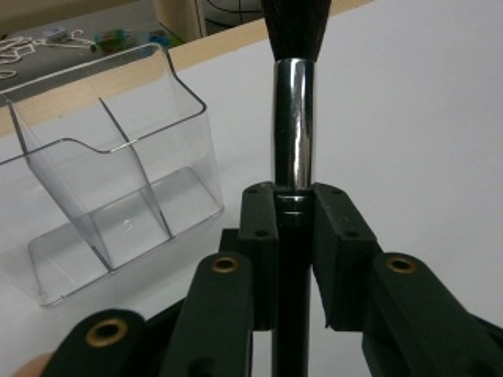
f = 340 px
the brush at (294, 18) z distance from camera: 8.6 cm.
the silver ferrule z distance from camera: 8.1 cm.
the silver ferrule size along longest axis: 3.2 cm.
